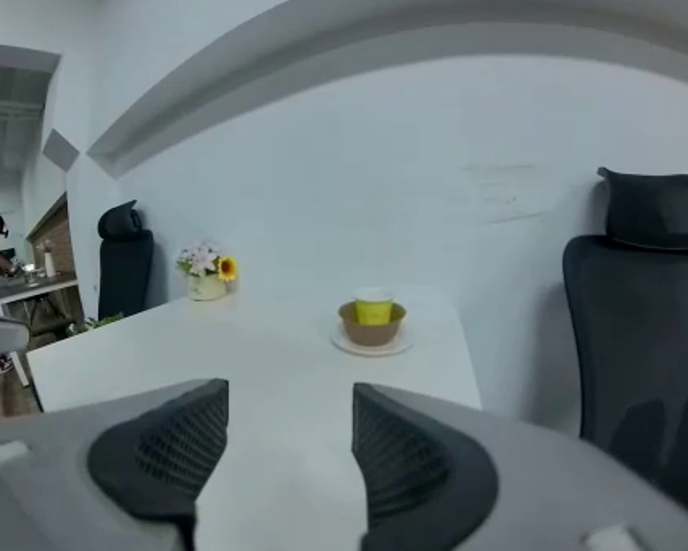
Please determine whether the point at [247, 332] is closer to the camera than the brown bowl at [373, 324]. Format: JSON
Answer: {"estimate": false}
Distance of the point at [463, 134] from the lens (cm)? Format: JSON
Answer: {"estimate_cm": 47.3}
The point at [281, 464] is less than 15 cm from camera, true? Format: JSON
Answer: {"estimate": false}
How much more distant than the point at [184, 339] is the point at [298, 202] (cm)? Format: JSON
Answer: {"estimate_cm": 19.2}
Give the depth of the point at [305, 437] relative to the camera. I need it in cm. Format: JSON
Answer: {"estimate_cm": 23.0}
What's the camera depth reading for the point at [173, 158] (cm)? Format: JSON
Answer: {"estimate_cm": 73.0}
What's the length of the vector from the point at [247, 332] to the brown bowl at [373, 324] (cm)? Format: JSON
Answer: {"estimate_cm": 26.1}
